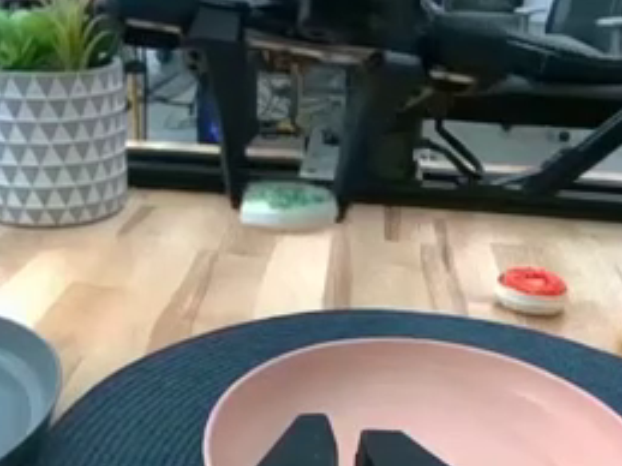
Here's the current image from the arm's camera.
Q: I need to know if the spot at pixel <411, 287> is closer than 10 in to the camera.
A: no
Q: depth check: the spot at pixel <51, 452> vs the spot at pixel <238, 241>, which is farther
A: the spot at pixel <238, 241>
Q: From where this photo was taken, how far away is the spot at pixel <440, 308>? A rough figure will do.
A: 23 in
Q: does the spot at pixel <371, 390> sit further than 10 in away from the lens
A: yes
Q: Camera-to-spot at pixel <584, 104> range? A rough figure will do.
A: 45 in
